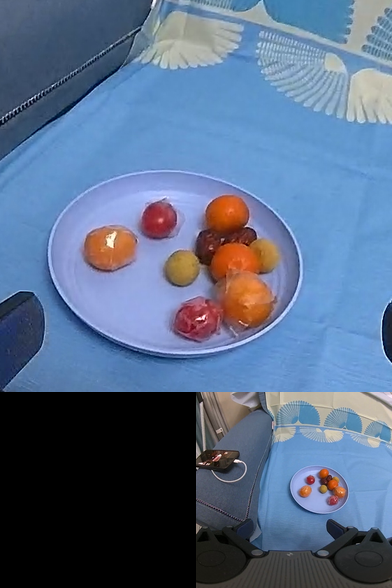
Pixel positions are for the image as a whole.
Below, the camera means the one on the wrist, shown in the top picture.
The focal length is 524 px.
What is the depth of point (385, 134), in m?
0.611
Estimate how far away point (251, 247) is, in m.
0.414
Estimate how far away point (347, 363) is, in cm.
35.2
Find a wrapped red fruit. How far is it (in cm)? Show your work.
Pixel: (198, 317)
Opposite edges: (176, 312), (219, 326)
Size in pixels = √((219 - 176)² + (326 - 312)²) = 45 px
Actual size ≈ 3.1 cm
Depth = focal length · actual size / size in pixels = 524 · 3.1 / 45 = 36.1 cm
